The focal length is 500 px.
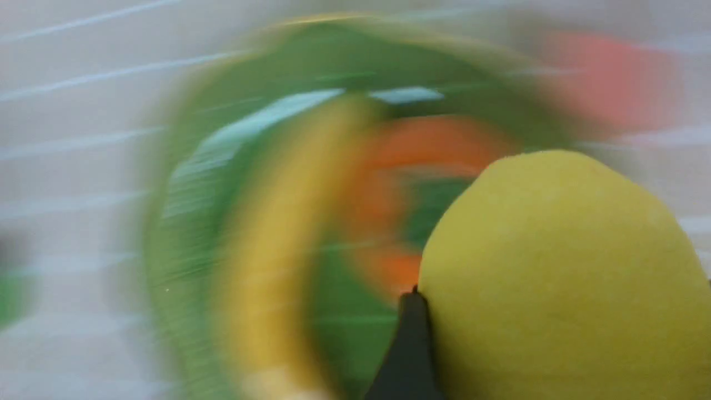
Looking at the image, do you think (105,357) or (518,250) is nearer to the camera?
(518,250)

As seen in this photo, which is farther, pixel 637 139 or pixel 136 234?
pixel 136 234

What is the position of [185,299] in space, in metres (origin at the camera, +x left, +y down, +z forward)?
(0.096, 0.048, 0.269)

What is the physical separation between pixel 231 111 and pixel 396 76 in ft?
0.29

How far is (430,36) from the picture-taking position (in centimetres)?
26.0

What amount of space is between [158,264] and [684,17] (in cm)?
28.7

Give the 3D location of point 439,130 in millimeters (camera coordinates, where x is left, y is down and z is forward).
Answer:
(-31, -34, 217)

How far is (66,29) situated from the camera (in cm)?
32.8

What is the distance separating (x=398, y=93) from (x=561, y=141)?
8.0cm

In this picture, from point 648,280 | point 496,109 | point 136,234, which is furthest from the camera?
point 136,234

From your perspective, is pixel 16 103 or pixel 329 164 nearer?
pixel 329 164

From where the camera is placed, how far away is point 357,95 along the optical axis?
0.25 meters

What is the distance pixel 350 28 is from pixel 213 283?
0.15 m

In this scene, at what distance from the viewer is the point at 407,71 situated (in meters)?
0.24

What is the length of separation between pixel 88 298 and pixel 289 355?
15.3 centimetres

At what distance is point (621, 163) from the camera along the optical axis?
240 millimetres

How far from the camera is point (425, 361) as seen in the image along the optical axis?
8.6 centimetres

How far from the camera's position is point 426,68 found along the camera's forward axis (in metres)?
0.23

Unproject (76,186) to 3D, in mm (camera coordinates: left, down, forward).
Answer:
(184, -14, 322)

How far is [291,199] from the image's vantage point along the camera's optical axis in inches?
9.63

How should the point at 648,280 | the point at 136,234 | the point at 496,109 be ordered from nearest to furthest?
the point at 648,280 < the point at 496,109 < the point at 136,234

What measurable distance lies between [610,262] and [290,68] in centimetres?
19.4

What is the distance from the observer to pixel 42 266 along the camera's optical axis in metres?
0.33
